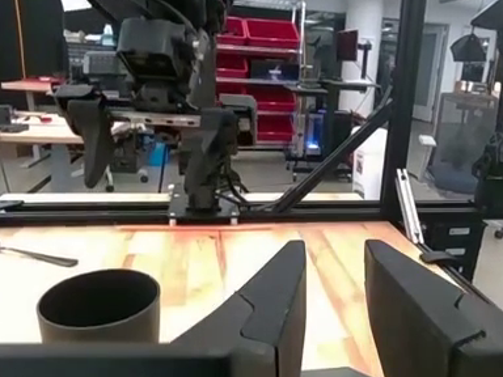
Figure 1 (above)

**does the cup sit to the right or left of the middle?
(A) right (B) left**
(B) left

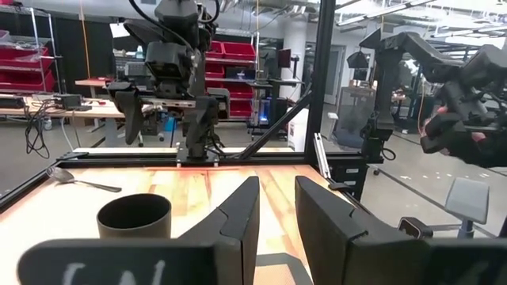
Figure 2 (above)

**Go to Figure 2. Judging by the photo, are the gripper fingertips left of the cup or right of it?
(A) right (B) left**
(A) right

